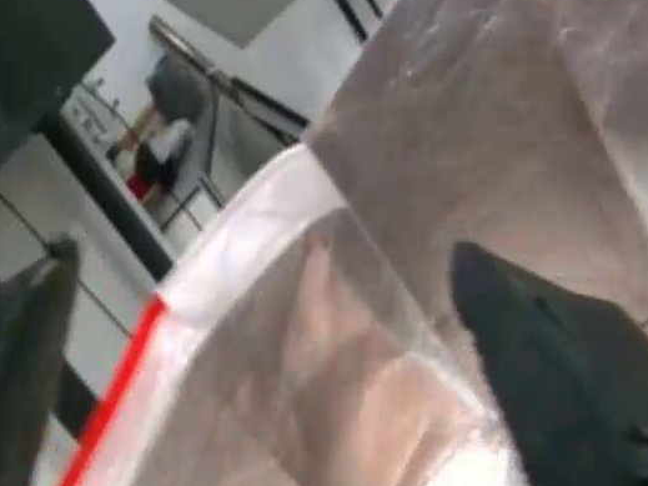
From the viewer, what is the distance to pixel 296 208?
0.766 feet

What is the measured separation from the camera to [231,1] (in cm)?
171.3

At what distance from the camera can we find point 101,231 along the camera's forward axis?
122.0 cm

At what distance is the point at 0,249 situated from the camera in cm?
91.9

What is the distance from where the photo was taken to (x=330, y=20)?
279.2 cm

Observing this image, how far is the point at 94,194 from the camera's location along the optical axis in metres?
1.20

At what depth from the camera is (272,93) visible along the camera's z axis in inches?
112.15

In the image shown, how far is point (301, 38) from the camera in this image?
9.179 ft
